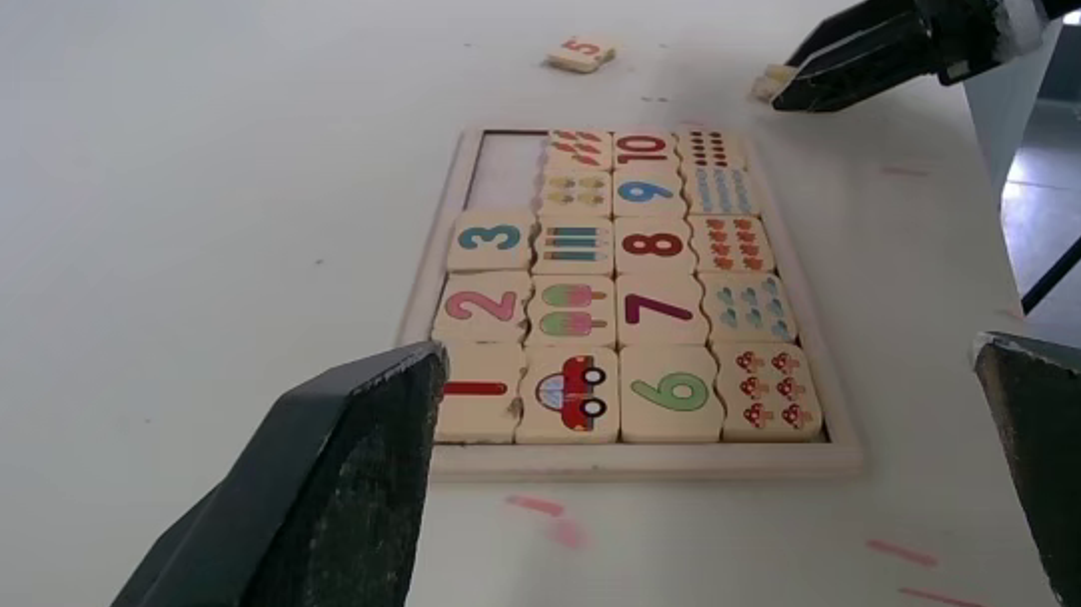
Identify the tile and give its position relative to the camera as x, y, z in meters, using the axes x right, y down, z forward. (0.010, 0.035, 0.220)
